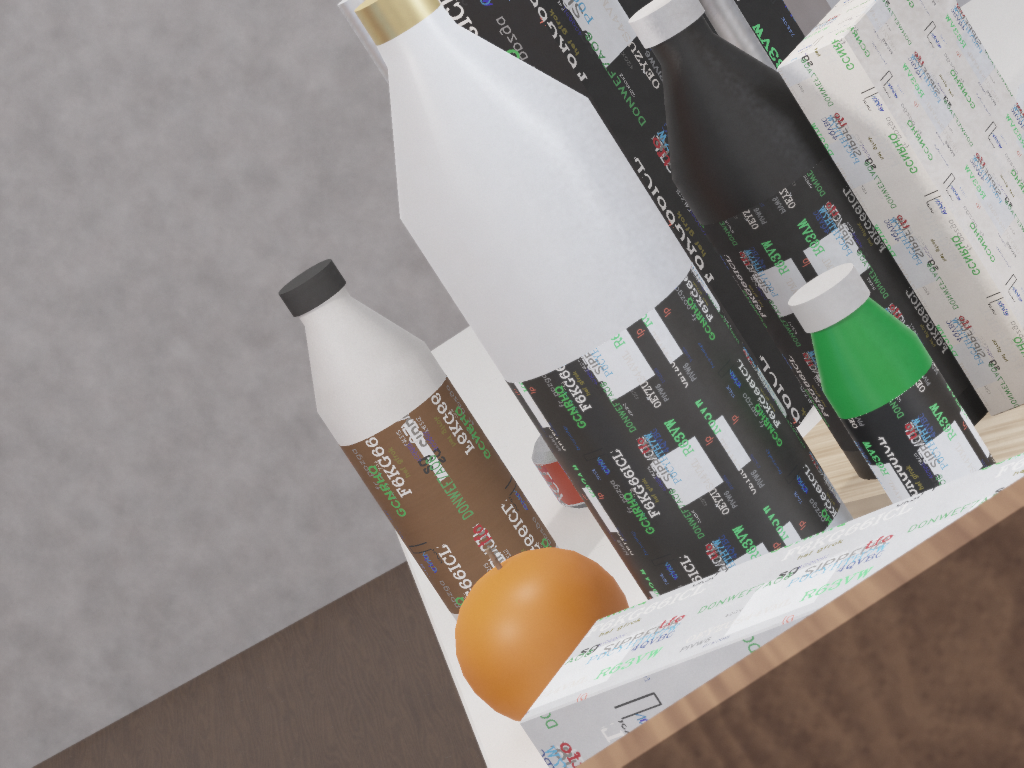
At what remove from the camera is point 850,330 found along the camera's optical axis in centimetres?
142.3

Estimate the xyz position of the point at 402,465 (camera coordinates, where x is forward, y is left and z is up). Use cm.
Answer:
(171.1, 5.2, -3.8)

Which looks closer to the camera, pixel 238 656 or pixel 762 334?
pixel 762 334

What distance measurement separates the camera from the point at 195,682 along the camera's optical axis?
5.32m

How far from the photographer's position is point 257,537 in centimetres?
526.0

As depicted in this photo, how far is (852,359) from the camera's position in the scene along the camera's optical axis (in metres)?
1.42

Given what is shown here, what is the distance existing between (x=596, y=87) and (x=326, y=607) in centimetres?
359.4

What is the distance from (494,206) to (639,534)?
0.15 m

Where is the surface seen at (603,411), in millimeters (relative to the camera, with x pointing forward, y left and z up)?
(1415, -36, -11)

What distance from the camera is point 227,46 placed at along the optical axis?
5.03 m

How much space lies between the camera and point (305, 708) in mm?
4848

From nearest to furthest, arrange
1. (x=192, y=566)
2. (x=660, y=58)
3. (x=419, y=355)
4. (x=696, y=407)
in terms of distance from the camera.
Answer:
(x=696, y=407) < (x=660, y=58) < (x=419, y=355) < (x=192, y=566)

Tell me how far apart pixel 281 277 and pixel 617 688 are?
382.4 cm

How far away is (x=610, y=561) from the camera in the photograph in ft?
5.68

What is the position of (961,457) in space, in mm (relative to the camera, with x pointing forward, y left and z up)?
(1432, -177, -29)

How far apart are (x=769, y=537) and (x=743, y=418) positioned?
1.89 inches

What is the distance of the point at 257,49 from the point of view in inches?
197.64

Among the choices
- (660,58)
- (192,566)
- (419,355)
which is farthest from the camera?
(192,566)

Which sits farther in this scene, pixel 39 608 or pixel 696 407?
pixel 39 608

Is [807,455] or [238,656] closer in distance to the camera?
[807,455]

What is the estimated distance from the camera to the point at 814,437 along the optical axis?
5.482ft

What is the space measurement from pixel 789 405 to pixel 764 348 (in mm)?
30

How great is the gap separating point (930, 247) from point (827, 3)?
1377 millimetres
